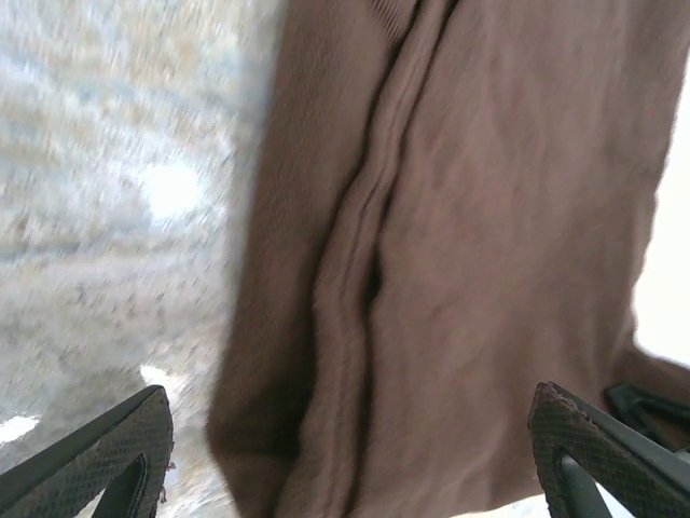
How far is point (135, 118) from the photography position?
0.295ft

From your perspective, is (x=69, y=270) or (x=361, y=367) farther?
(x=361, y=367)

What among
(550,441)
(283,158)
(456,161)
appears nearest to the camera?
(550,441)

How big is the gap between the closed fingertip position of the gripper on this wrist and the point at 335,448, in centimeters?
2.7

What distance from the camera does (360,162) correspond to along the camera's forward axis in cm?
12.6

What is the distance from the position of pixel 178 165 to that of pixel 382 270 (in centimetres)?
6.6

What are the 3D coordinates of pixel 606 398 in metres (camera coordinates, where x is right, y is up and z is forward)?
(0.135, -0.070, 0.215)

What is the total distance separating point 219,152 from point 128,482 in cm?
7.4

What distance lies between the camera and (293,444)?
12.4cm

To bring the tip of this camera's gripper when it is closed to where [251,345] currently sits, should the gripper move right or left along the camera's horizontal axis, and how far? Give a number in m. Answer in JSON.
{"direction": "left", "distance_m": 0.027}

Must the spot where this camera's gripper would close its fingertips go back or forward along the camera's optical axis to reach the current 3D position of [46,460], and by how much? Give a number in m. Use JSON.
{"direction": "back", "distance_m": 0.033}

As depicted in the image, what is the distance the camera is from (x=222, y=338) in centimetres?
11.3

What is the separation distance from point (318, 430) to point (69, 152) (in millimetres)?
88

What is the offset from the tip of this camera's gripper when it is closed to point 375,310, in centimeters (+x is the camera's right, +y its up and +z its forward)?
(0.8, 1.9, 3.2)

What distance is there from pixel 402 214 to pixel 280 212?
0.137ft

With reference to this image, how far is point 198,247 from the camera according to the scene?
0.342ft

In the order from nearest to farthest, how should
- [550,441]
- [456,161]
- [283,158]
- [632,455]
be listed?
[632,455] < [550,441] < [283,158] < [456,161]

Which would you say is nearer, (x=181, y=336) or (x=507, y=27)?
(x=181, y=336)

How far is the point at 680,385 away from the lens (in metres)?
0.211

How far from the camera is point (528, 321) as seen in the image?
203 millimetres

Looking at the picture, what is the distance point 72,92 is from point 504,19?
151 mm

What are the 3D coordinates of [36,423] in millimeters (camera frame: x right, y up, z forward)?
(-65, -34, 88)

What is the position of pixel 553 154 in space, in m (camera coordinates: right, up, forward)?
(0.100, 0.052, 0.200)

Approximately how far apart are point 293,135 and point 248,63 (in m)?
0.021

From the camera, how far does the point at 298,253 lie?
121mm

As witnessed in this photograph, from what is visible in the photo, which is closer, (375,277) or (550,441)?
(550,441)

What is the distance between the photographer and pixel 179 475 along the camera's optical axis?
0.112 meters
